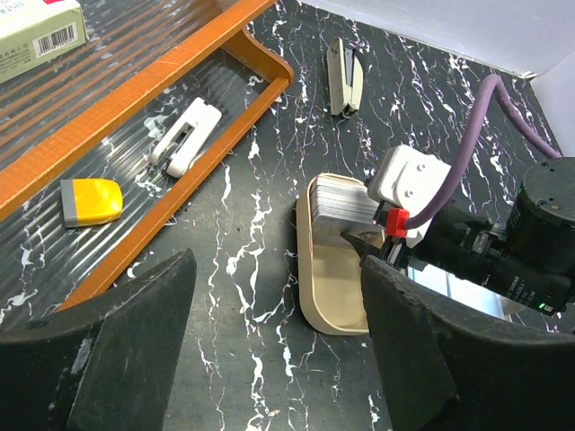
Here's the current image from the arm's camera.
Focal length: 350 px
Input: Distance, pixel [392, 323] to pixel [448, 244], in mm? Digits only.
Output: 210
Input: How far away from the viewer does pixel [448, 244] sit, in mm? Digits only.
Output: 288
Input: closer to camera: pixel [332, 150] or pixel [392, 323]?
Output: pixel [392, 323]
